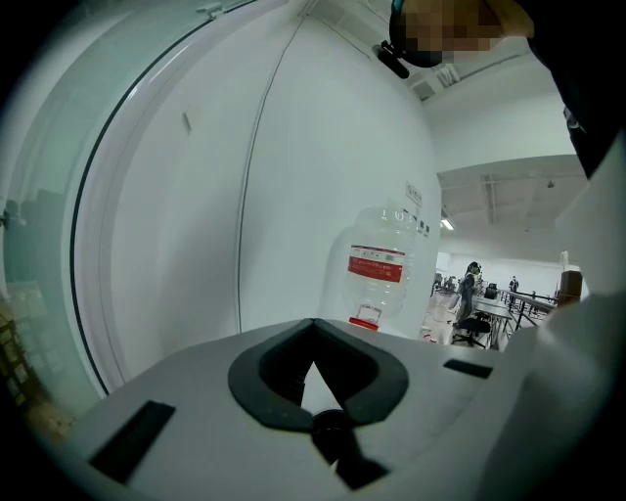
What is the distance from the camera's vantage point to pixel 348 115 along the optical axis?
638mm

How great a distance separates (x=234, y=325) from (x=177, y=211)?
0.422 metres

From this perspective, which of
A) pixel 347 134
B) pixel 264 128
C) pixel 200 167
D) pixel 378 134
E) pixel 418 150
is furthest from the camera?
pixel 418 150

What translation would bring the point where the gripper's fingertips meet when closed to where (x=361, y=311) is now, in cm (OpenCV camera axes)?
(17.1, 18.0, 39.1)

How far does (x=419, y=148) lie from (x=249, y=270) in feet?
5.299

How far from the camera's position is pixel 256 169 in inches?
18.33

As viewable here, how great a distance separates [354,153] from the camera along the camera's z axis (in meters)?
0.660

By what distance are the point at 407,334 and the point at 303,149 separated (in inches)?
59.63

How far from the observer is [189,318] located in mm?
378

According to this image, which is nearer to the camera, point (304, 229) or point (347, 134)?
point (304, 229)

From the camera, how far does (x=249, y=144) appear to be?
0.445 metres

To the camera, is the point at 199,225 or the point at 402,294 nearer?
the point at 199,225

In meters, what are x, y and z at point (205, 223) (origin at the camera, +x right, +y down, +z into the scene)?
(-0.335, -0.076, 0.403)

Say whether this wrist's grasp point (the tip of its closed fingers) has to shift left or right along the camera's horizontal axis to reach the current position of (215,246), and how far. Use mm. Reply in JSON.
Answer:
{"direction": "left", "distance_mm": 315}

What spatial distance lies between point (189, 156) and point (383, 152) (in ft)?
3.233

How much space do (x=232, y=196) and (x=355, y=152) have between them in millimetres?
622

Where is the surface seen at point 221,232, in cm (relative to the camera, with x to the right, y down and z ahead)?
(-29.0, -4.9, 42.7)

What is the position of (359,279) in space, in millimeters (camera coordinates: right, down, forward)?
(165, 111, 498)

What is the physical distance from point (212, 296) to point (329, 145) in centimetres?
76.4

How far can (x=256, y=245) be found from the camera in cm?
48.3

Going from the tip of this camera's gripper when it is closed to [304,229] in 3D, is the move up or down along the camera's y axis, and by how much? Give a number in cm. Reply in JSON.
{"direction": "up", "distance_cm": 12.4}

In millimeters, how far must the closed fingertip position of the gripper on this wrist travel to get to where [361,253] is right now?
425

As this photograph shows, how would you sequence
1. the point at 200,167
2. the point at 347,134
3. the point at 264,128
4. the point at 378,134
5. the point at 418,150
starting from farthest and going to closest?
the point at 418,150 > the point at 378,134 > the point at 347,134 > the point at 264,128 > the point at 200,167

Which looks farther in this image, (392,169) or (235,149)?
(392,169)

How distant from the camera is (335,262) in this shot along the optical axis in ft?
2.090

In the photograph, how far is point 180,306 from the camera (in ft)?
1.201

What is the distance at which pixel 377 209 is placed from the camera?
0.506 m
